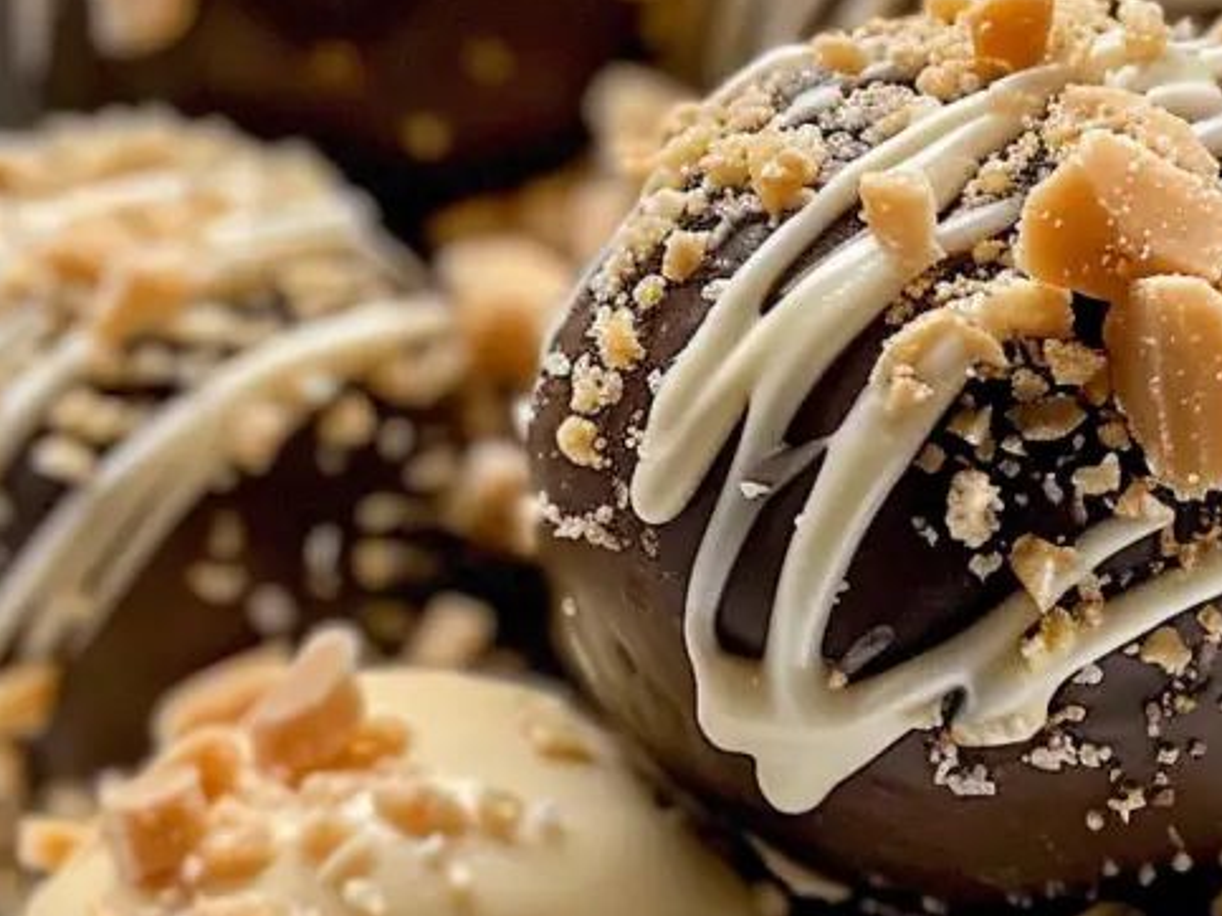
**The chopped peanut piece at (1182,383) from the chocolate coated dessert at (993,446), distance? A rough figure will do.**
9 mm.

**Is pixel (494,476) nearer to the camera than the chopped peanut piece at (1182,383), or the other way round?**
The chopped peanut piece at (1182,383).

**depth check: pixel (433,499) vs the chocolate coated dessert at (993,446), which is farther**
Pixel (433,499).

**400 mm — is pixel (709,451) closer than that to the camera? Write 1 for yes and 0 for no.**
1

